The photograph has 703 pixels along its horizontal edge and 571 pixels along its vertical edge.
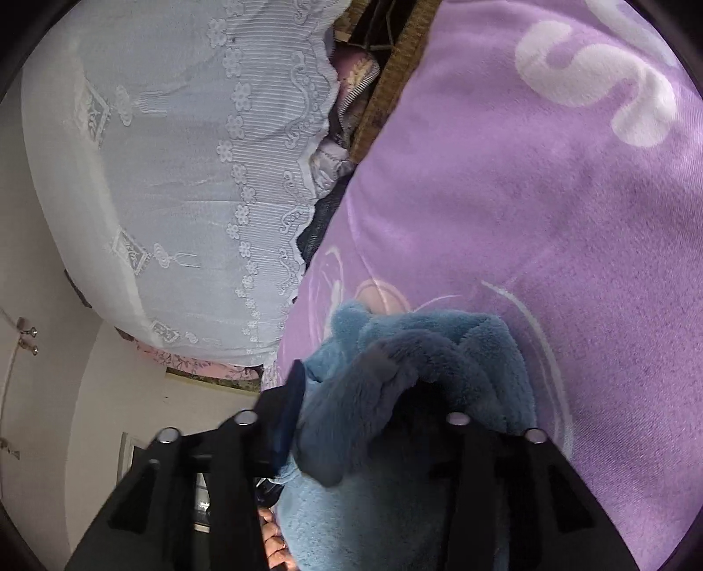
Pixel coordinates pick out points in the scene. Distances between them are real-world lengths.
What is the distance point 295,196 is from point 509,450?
1.722 feet

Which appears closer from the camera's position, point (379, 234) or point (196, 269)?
point (379, 234)

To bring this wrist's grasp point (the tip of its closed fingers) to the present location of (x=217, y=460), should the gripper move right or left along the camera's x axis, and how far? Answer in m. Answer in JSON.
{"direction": "left", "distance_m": 0.039}

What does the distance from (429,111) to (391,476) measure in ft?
0.616

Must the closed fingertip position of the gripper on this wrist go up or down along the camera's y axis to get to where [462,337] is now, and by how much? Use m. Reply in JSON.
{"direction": "up", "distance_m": 0.020}

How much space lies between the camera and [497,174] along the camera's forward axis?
9.3 cm

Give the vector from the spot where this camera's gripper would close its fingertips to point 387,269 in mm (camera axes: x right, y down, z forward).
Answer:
(23, -58, 64)

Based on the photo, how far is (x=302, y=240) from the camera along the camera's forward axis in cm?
60.2

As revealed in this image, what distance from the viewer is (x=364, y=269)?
0.233m

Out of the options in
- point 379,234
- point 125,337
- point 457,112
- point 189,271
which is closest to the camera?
point 457,112

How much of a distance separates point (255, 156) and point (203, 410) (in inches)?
74.50

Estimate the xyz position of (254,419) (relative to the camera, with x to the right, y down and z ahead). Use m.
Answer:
(-0.033, 0.040, 0.079)

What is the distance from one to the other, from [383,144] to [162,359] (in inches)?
79.77

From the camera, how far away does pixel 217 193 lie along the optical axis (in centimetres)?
48.3

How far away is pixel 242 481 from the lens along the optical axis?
53 millimetres

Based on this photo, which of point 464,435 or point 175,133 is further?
point 175,133

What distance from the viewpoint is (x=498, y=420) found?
0.081 m

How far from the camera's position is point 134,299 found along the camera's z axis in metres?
0.767

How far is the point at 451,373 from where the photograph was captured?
9.5 cm

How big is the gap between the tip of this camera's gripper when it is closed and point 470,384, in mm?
57

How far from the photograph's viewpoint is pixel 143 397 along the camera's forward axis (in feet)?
4.855

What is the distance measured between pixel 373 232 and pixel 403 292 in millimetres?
65

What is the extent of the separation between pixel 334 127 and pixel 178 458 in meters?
0.452

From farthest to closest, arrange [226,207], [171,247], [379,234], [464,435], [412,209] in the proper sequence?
[171,247]
[226,207]
[379,234]
[412,209]
[464,435]

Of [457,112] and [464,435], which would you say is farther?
[457,112]

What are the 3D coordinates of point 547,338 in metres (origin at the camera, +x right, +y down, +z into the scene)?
(0.064, 0.013, 0.072)

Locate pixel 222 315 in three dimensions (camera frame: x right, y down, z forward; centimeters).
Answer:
(-44.9, 5.5, 84.0)
